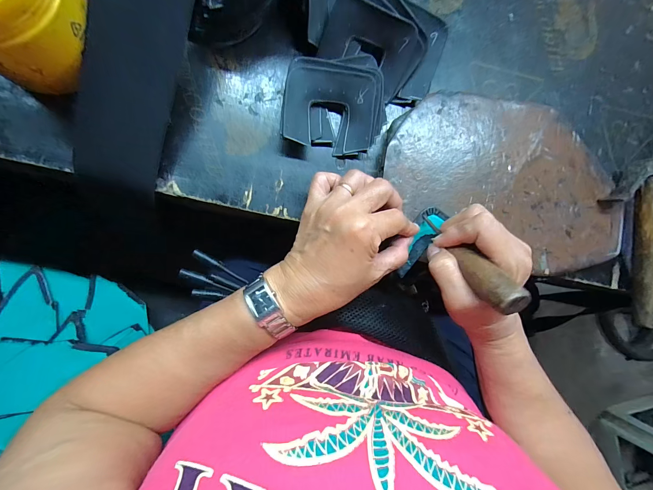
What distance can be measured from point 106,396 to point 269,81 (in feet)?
0.989

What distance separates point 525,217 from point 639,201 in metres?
0.138

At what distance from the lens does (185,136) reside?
272mm

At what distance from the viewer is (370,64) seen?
28.5cm

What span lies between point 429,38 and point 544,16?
164 mm

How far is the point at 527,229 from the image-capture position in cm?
30.4

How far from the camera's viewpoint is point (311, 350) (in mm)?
265

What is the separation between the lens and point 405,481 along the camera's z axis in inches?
5.96

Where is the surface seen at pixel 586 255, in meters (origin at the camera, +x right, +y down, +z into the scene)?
(0.276, 0.011, 0.314)

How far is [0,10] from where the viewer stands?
173 mm

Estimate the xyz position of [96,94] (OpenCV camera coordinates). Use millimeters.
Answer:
(-179, -117, 231)

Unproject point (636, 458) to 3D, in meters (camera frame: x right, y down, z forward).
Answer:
(1.199, 0.823, 1.142)

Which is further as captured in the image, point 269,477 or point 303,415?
point 303,415

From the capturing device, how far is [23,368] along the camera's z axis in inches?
15.31

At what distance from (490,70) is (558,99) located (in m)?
0.088

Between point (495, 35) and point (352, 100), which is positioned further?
point (495, 35)

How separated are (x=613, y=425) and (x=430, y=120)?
1545 millimetres

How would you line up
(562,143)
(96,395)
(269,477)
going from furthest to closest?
(562,143) → (96,395) → (269,477)

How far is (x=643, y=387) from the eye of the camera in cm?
119.7

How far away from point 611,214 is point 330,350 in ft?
1.107

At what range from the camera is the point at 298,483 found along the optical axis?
14.2cm

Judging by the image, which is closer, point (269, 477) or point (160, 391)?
point (269, 477)

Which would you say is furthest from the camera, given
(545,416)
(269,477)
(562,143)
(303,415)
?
(562,143)
